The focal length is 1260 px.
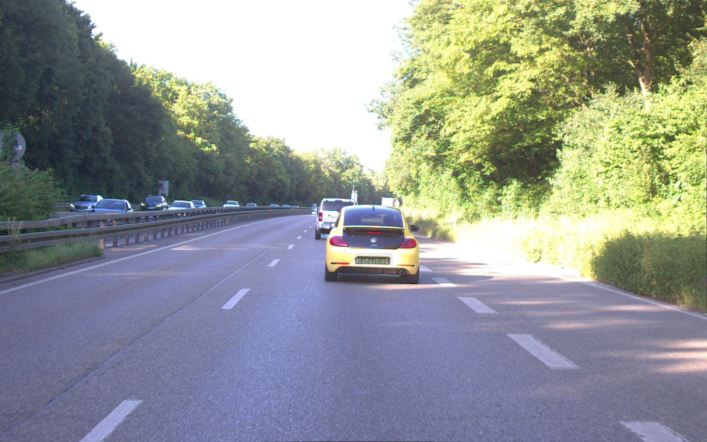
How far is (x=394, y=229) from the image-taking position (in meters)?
22.7

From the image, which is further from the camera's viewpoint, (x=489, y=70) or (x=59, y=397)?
(x=489, y=70)

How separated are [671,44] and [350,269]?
1419 inches

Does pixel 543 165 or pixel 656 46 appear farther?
pixel 543 165

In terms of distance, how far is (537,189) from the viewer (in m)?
62.2

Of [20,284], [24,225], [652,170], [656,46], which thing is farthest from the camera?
[656,46]

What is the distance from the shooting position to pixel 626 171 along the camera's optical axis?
136 feet

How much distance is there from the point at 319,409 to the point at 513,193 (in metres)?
57.0

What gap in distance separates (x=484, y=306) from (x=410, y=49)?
5684cm

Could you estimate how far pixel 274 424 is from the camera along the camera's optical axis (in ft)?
28.1

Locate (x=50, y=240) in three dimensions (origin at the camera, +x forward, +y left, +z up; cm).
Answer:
(2538, 604, -48)

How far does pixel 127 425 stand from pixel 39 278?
14130 mm

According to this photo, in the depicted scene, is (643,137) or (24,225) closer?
(24,225)

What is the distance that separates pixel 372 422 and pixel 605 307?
11.1 m

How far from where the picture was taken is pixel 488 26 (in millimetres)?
53205

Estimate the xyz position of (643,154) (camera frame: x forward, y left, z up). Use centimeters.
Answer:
(4093, -948, 201)

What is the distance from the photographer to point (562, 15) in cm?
4612

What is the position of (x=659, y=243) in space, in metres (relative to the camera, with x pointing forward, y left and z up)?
(23.25, -5.68, -0.49)

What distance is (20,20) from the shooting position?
7293cm

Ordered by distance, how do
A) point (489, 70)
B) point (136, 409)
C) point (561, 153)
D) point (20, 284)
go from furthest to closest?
point (561, 153)
point (489, 70)
point (20, 284)
point (136, 409)

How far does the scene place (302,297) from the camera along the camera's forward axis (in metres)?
19.3

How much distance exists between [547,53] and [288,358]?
41.7 metres

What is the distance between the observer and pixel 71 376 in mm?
10557
